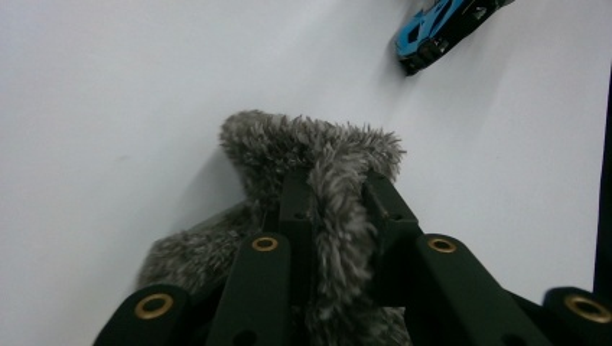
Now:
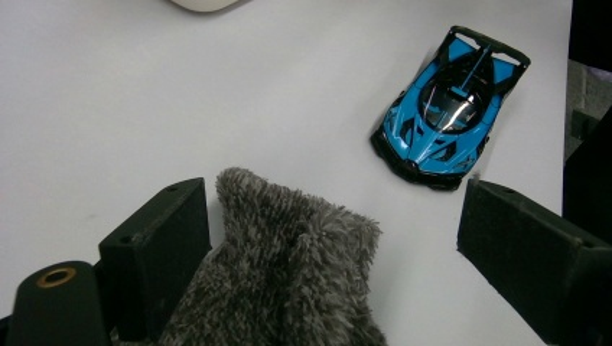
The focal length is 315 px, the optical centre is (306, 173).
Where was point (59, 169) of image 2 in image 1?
[78, 108]
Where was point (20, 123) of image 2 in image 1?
[24, 56]
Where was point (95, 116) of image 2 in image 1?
[107, 48]
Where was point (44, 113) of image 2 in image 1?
[47, 45]
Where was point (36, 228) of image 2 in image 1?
[66, 172]
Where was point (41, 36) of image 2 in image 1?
out of view
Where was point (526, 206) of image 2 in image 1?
on the gripper
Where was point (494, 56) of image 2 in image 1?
out of view
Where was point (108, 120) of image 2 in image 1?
[122, 53]
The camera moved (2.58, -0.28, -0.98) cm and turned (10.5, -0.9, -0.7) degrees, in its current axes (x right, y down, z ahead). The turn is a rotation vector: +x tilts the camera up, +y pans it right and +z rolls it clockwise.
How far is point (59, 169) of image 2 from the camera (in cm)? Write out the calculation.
In image 1: (78, 108)
Lens distortion: small
Corrected for the turn = (78, 108) rotated by (-10.5, 0.9, 0.7) degrees = (91, 164)
Shift in x = 91 − 59 = 32 px
Pixels from centre = 91 − 306 = -215 px
Depth = (focal length × move right − pixels from centre × move ahead) ÷ shift = (315 × 2.58 − (-215) × (-0.98)) ÷ 32 = (812.7 − 210.7) ÷ 32 = 602 ÷ 32 = 18.8 cm
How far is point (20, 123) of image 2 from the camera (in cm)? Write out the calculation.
In image 1: (24, 56)
Lens distortion: small
Corrected for the turn = (24, 56) rotated by (-10.5, 0.9, 0.7) degrees = (47, 116)
Shift in x = 47 − 20 = 27 px
Pixels from centre = 47 − 306 = -259 px
Depth = (focal length × move right − pixels from centre × move ahead) ÷ shift = (315 × 2.58 − (-259) × (-0.98)) ÷ 27 = (812.7 − 253.82) ÷ 27 = 558.88 ÷ 27 = 20.7 cm
